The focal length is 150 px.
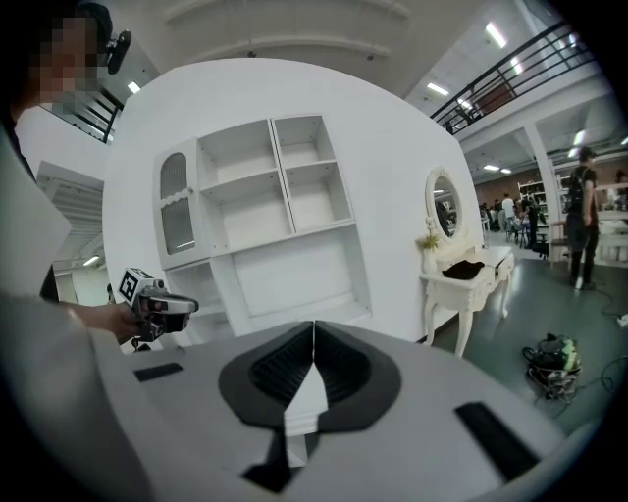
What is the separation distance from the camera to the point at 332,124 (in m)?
0.869

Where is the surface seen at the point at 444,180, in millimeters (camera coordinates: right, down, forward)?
(1213, -641, 1035)

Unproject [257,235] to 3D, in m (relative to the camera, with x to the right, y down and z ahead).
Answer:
(-0.332, -0.084, 0.851)

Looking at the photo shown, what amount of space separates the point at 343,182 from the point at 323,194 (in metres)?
0.250

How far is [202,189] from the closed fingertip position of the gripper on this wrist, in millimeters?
761

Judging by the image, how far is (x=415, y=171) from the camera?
100.1 cm

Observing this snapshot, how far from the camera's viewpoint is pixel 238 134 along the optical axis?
64.3 cm

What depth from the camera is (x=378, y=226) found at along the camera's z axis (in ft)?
3.141

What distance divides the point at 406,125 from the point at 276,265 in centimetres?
164.5

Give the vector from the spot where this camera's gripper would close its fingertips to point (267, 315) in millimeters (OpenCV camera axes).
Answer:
(-284, 364, 770)

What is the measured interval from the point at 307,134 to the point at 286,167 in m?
0.381

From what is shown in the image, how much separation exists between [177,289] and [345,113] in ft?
5.239

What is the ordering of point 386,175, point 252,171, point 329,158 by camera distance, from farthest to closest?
point 386,175 → point 252,171 → point 329,158

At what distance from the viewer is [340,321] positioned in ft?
2.416

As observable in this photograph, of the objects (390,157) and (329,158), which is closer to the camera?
(329,158)

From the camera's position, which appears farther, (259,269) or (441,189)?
(441,189)

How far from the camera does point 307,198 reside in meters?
0.884

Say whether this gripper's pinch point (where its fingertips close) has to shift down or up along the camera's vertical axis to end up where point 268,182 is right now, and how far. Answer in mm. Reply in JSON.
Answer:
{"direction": "up", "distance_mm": 408}

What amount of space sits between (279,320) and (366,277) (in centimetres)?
60.2

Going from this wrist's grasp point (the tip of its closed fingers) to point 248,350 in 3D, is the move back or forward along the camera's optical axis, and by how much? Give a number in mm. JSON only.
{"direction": "back", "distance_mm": 51}

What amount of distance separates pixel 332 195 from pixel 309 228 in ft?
1.052

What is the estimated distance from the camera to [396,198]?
975mm

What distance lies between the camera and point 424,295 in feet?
3.486

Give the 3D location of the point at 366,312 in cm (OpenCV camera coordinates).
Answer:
(29.3, 34.4, 75.4)

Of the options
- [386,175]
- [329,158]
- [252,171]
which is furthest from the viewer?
[386,175]

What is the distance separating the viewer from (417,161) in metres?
1.003

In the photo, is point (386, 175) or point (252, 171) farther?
point (386, 175)
